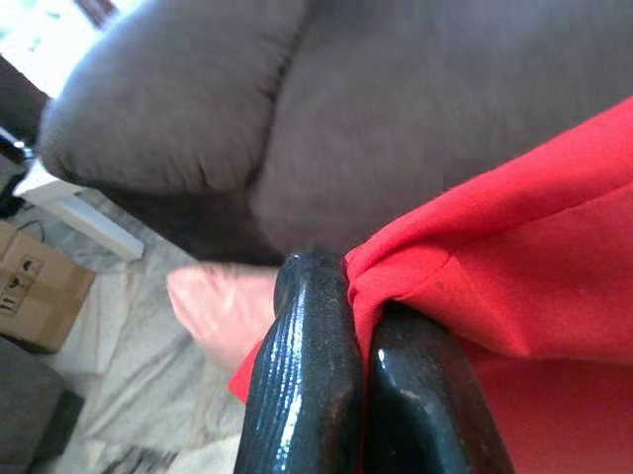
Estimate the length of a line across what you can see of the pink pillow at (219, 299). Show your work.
Real size ≈ 14.7 cm
Endpoints: (216, 360), (222, 264)
Apparent size = √((222 − 216)² + (360 − 264)²) = 96 px
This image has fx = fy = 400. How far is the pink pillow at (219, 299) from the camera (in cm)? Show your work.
Depth = focal length × real size / apparent size = 400 × 14.7 / 96 = 61.2 cm
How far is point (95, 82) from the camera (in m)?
0.445
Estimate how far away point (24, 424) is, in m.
0.797
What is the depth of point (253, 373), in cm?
6.1
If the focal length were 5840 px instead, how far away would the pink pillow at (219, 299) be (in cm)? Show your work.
Depth = focal length × real size / apparent size = 5840 × 14.7 / 96 = 894.2 cm
